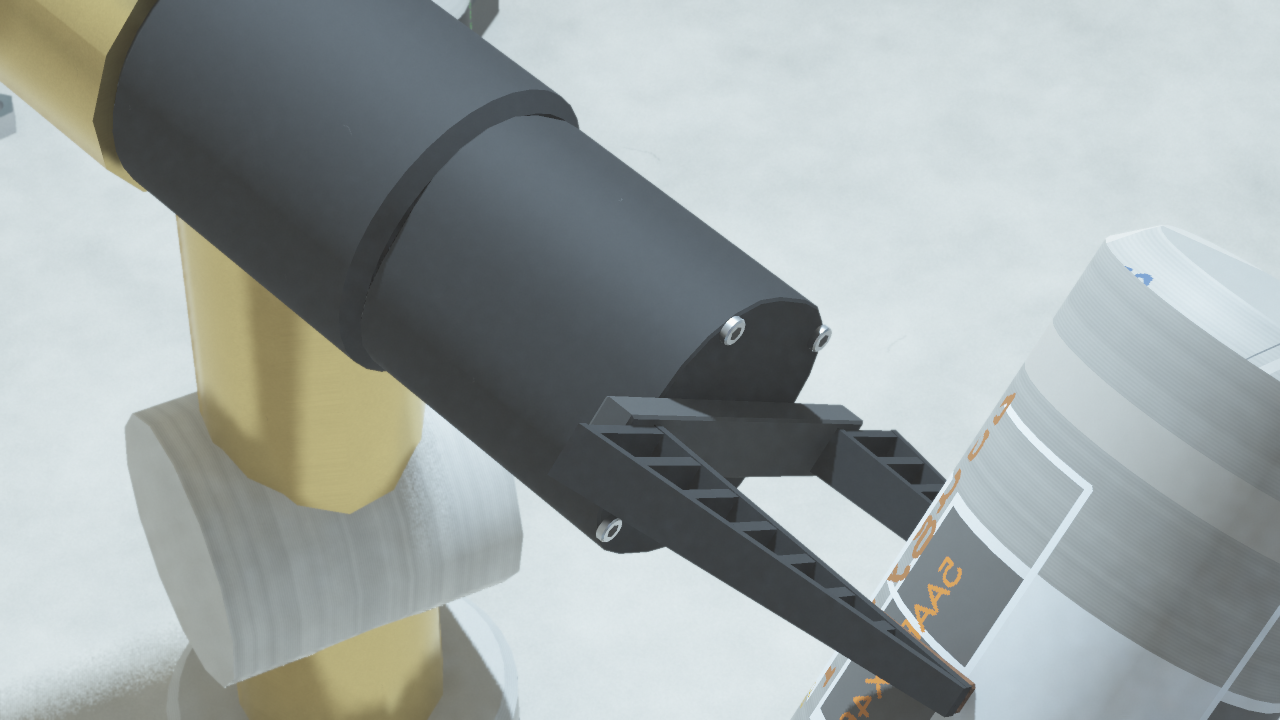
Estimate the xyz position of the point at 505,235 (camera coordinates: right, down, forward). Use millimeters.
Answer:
(-22, -21, 479)

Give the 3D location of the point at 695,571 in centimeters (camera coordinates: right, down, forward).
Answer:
(1.9, 7.1, 97.2)

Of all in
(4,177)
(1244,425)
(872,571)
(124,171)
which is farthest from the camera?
(4,177)

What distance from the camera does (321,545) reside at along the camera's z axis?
2.611 ft

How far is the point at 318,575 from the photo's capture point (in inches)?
31.44

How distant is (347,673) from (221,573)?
2.79 inches

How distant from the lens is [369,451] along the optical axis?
0.79m

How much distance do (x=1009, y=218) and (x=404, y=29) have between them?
64.0 centimetres

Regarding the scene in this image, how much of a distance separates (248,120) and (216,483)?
306mm

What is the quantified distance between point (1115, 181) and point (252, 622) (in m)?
0.47

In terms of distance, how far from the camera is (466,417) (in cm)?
48.7

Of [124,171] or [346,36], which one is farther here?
[124,171]

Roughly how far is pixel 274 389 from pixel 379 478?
0.05m

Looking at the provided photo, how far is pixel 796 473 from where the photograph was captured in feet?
1.68

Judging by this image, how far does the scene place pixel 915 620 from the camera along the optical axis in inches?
17.34

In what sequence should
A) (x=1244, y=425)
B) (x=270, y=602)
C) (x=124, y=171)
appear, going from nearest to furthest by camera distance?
(x=1244, y=425)
(x=124, y=171)
(x=270, y=602)

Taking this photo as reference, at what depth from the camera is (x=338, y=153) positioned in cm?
48.9

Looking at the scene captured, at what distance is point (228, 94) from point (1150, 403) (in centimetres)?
17.3

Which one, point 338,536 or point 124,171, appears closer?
point 124,171

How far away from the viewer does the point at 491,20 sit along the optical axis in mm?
1215

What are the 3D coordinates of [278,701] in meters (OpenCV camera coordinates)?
(-0.106, 0.100, 0.854)

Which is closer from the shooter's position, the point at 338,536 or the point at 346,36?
the point at 346,36

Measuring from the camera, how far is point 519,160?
0.48 m
